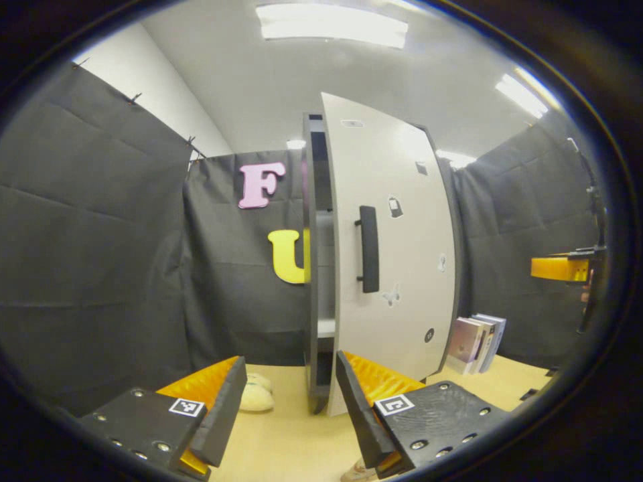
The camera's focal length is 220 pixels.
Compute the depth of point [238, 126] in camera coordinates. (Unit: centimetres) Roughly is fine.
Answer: ~257cm
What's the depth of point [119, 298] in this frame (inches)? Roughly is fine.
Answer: ~21in
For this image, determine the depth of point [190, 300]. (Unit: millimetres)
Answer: ~931mm
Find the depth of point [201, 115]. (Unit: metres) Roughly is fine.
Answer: ~1.94m
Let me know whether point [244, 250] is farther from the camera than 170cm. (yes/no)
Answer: no
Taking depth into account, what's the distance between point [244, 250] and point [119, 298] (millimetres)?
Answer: ~686mm
